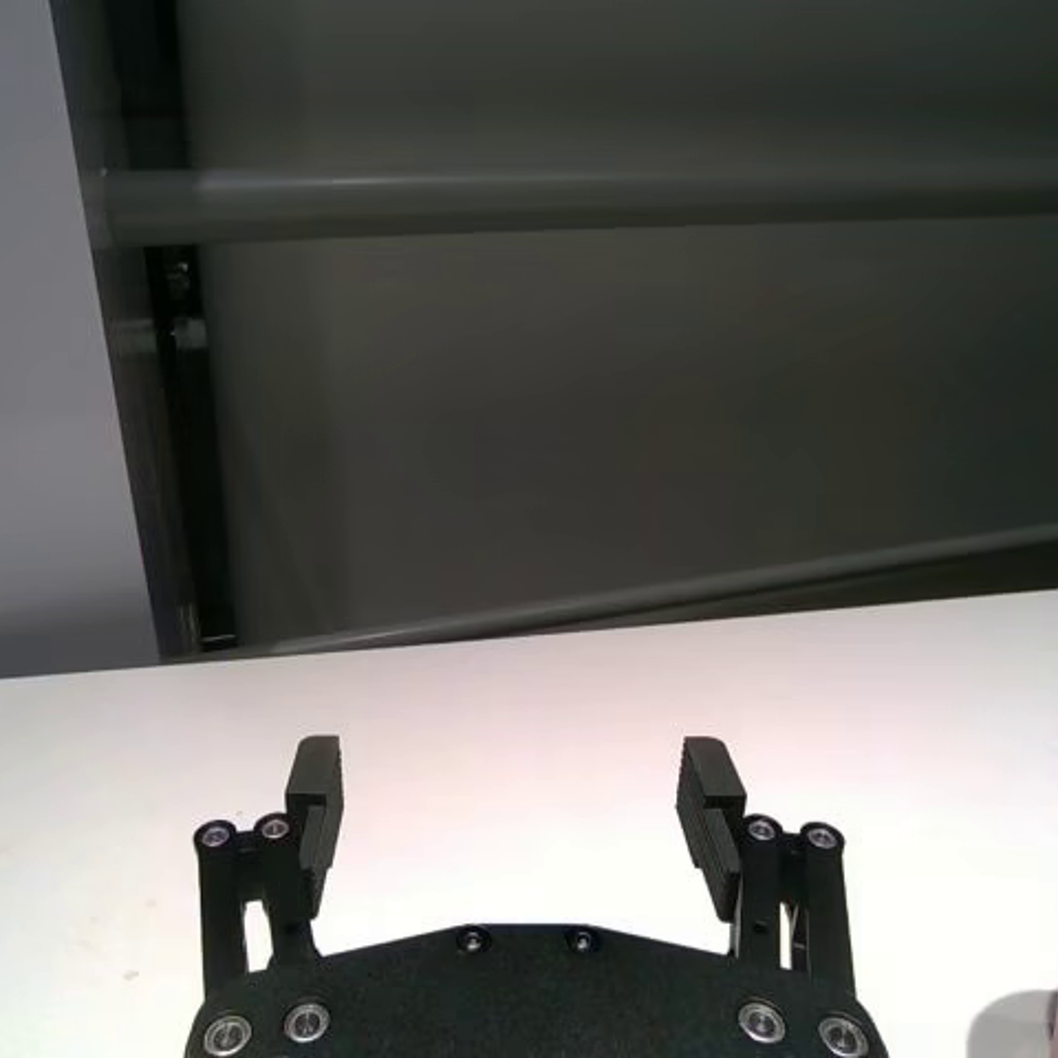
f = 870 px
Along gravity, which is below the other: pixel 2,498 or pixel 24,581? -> Pixel 24,581 is lower.
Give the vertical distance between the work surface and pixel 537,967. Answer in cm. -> Its height is 12.5 cm.
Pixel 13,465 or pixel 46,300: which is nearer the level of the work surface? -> Pixel 13,465 is lower.
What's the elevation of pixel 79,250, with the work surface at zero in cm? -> Its height is 20.7 cm.
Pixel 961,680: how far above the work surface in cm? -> Its height is 0.0 cm.
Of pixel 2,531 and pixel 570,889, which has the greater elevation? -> Pixel 2,531 is higher.
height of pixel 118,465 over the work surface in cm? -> Its height is 9.6 cm.
